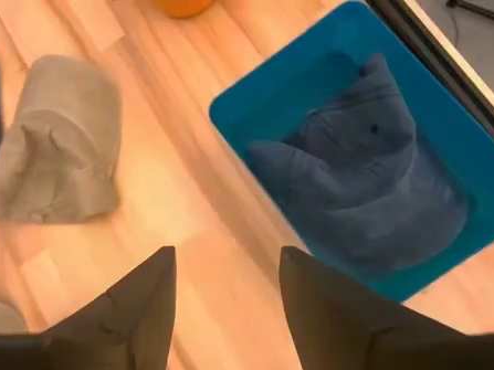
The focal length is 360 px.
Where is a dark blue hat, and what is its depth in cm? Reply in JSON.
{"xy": [356, 178], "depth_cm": 31.5}
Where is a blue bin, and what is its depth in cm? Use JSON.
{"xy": [262, 106], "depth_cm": 41.2}
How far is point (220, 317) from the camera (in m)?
0.396
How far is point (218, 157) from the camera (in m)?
0.418
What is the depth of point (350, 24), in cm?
36.0
